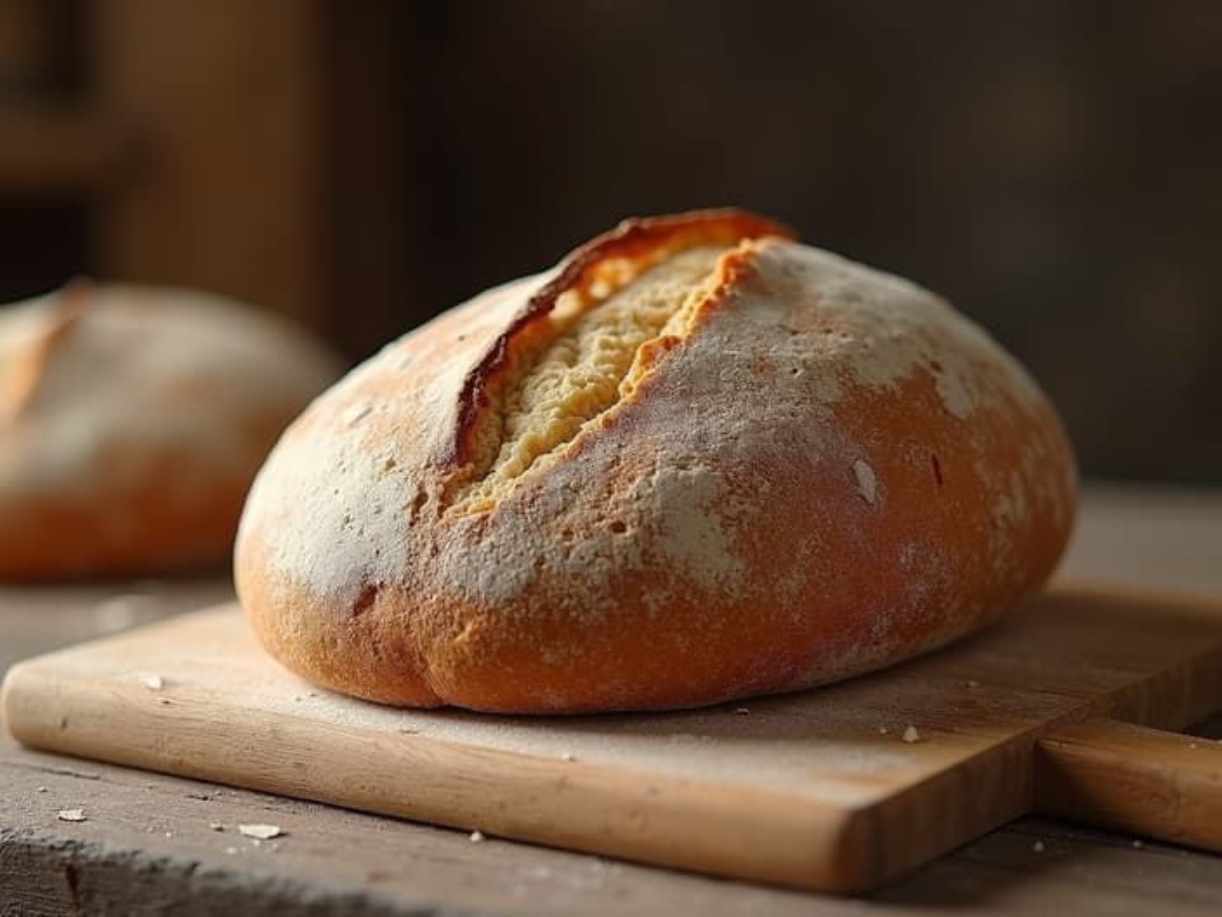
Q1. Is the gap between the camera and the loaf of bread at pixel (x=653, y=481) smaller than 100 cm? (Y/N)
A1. Y

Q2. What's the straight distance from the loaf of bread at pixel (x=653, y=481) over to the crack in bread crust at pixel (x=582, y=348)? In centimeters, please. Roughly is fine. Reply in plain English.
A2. From the loaf of bread at pixel (x=653, y=481) to the crack in bread crust at pixel (x=582, y=348) it is 8 cm.

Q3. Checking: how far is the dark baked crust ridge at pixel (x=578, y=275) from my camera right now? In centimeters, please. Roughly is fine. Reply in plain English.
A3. The distance between the lens and the dark baked crust ridge at pixel (x=578, y=275) is 86 cm.

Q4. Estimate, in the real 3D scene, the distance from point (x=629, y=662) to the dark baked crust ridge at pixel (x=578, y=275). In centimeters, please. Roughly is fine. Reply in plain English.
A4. distance from point (x=629, y=662) to the dark baked crust ridge at pixel (x=578, y=275) is roughly 14 cm

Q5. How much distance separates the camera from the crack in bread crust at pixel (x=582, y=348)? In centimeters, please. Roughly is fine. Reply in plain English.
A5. Relative to the camera, the crack in bread crust at pixel (x=582, y=348) sits at a depth of 85 cm.

